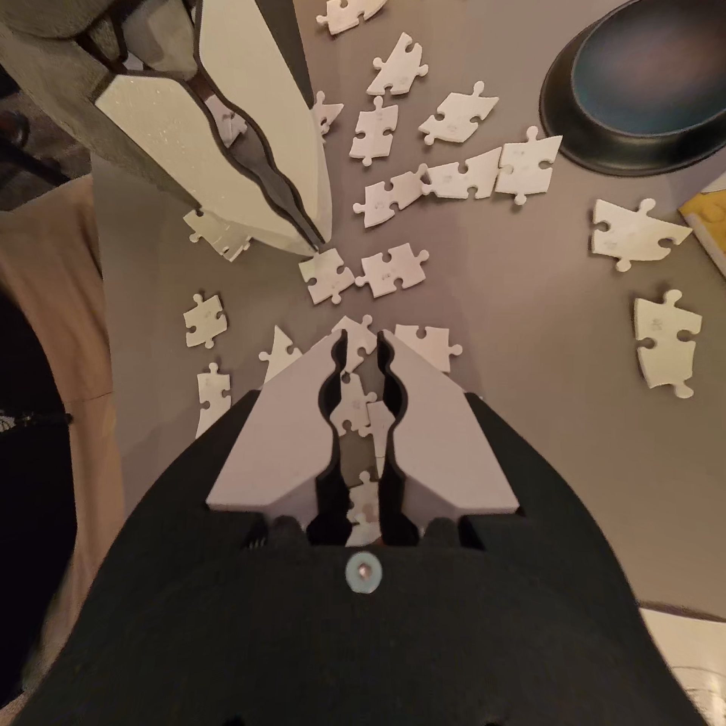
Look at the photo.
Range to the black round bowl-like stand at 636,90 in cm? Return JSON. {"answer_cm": 14.0}
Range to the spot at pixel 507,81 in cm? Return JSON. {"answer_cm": 16.8}
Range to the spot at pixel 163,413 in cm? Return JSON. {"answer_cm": 20.3}
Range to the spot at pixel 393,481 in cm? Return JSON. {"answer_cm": 7.3}
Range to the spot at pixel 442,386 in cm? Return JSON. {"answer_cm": 9.8}
